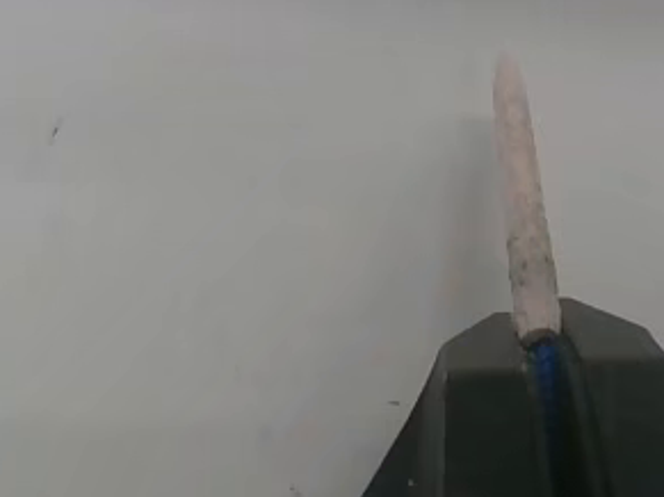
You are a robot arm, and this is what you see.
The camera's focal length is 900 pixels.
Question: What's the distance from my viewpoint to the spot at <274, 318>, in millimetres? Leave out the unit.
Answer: 117

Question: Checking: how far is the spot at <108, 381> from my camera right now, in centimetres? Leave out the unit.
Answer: 11.4

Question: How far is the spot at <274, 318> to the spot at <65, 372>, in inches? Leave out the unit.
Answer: 1.0

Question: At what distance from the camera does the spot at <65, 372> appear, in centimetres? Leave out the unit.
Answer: 11.6

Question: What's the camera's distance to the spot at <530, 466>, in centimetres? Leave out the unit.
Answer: 6.4

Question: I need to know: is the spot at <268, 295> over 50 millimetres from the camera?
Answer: Yes

